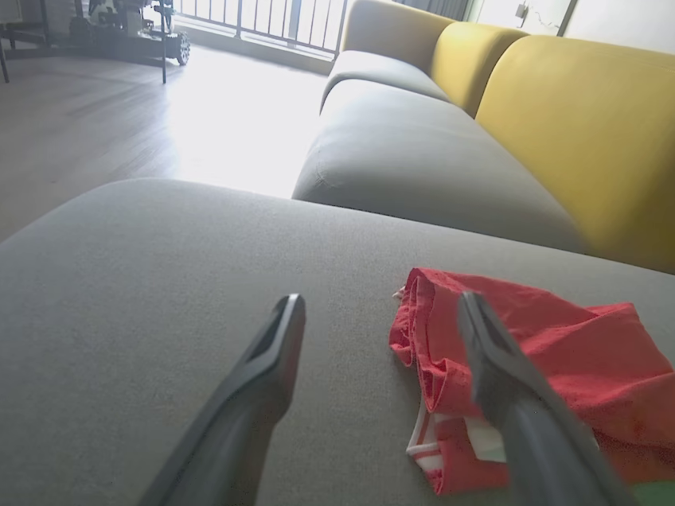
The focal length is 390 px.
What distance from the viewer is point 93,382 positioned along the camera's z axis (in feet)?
0.792

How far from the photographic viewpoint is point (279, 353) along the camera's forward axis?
0.083 meters

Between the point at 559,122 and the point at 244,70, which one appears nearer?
the point at 559,122

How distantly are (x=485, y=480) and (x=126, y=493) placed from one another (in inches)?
7.51

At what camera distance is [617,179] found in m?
0.707

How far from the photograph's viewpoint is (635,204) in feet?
2.169

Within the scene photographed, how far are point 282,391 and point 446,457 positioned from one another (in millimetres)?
173

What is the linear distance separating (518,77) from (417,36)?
61.50 inches

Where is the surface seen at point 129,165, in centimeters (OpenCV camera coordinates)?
(-69.1, -29.0, 138.7)

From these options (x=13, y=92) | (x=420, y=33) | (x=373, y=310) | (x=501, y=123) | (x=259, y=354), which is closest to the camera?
(x=259, y=354)

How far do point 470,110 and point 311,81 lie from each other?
6.190 feet

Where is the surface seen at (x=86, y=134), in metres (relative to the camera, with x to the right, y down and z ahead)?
(-0.918, -0.437, 1.532)

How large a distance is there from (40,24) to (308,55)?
1.921 meters

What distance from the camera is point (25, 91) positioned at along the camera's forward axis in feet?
5.776

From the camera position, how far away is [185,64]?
278.9 centimetres

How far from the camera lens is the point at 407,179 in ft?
2.295

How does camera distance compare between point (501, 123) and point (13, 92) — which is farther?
point (13, 92)

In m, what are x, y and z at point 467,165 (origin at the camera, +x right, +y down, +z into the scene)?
(0.283, -0.189, 0.828)

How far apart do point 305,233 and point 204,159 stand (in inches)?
49.22

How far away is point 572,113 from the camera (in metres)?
0.903

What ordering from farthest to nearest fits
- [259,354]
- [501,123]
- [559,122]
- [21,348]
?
[501,123] > [559,122] > [21,348] > [259,354]

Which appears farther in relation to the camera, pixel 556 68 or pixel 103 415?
pixel 556 68

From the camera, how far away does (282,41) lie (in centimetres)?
371.8
